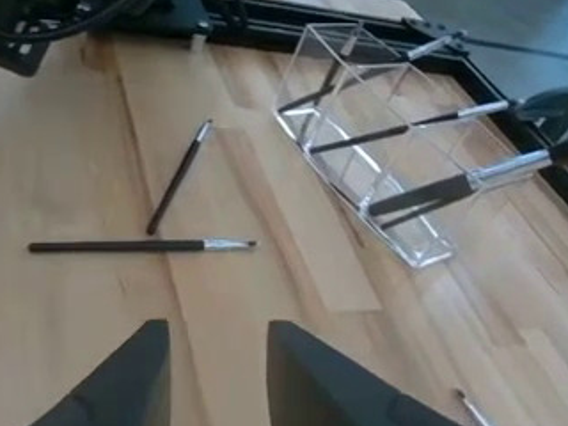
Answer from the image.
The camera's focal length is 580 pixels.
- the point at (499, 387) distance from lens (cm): 37.1
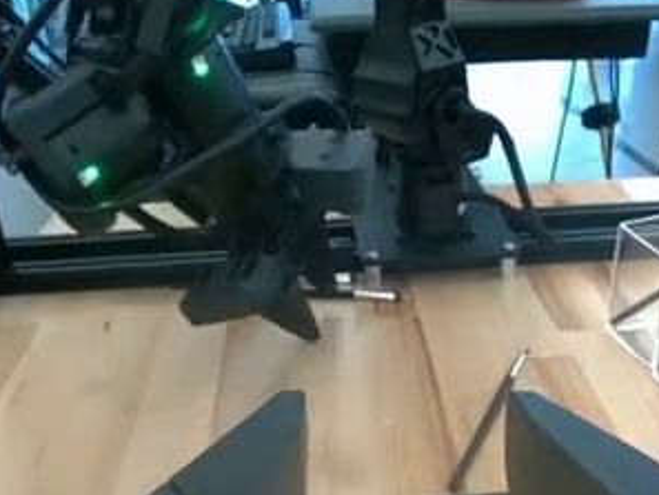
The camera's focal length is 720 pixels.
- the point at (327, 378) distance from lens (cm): 45.6
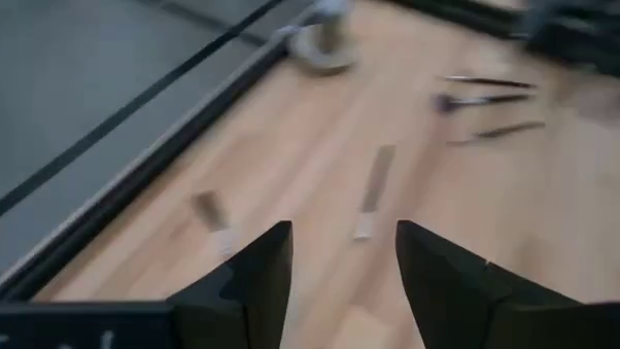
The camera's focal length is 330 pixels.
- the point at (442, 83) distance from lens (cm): 49.1
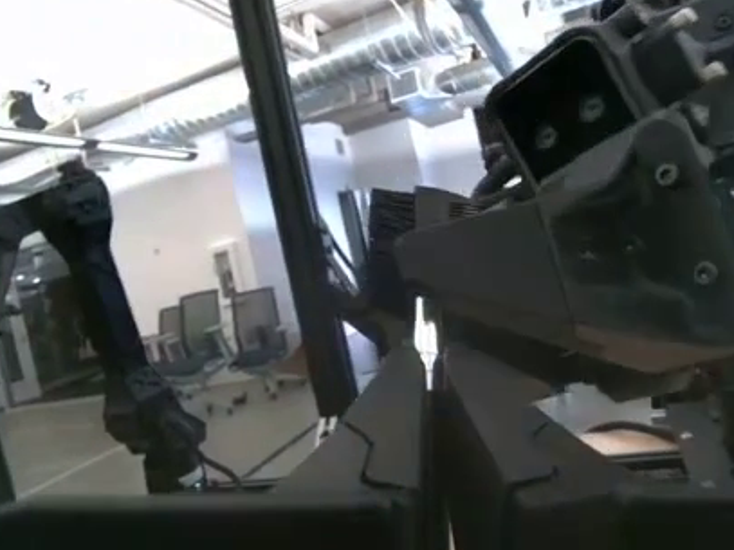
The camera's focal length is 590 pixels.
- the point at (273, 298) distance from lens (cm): 473.8
